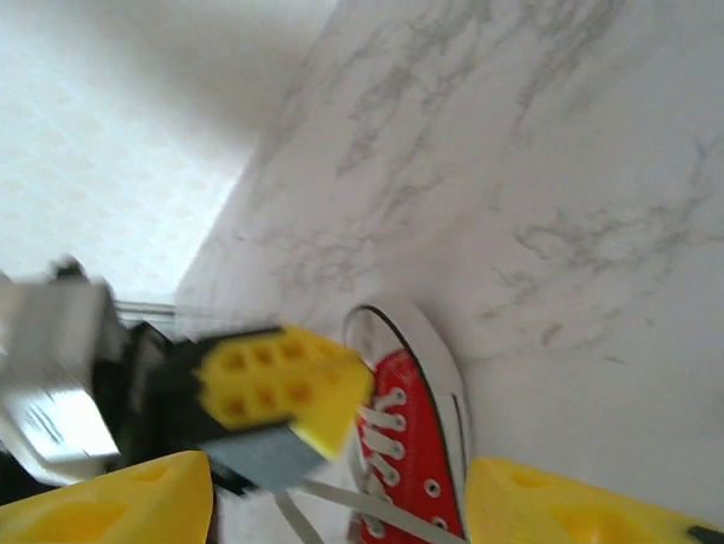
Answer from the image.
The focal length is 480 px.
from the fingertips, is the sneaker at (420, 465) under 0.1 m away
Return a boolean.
False
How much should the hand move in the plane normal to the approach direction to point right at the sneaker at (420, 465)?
0.045 m right; 0.127 m down
